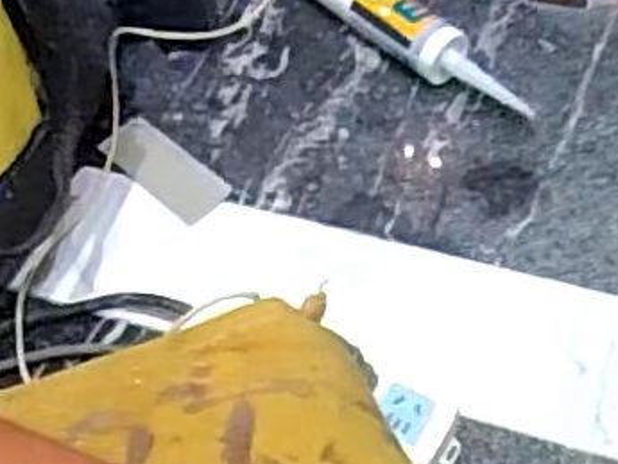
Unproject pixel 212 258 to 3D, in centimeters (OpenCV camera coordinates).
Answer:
(-7.4, 2.0, 78.0)

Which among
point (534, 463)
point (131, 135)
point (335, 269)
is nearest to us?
point (534, 463)

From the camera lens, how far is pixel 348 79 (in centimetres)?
86.9

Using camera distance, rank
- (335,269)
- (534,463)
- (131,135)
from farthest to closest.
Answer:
(131,135) → (335,269) → (534,463)

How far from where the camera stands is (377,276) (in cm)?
75.3

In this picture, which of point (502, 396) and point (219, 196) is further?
point (219, 196)

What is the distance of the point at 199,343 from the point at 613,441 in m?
0.32

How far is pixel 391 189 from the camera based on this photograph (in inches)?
31.45

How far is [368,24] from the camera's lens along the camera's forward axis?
34.30 inches

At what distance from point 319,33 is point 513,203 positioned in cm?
25.5

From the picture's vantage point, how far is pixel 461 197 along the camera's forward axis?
2.584 feet

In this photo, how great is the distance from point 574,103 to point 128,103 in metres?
0.38

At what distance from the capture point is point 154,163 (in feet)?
2.74

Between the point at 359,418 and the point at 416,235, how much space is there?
1.064 feet

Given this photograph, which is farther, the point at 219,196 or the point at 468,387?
the point at 219,196

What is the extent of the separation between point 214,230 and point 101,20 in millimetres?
219

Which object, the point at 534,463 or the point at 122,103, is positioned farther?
the point at 122,103

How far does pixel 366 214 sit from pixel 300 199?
5.6 centimetres

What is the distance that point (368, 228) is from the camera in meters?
0.78

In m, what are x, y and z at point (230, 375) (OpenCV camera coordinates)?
(-0.035, 0.063, 0.454)

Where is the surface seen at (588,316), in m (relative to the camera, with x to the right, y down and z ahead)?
(0.200, 0.060, 0.718)

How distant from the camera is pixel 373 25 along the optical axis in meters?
0.87

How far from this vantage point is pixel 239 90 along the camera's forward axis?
87.5 centimetres
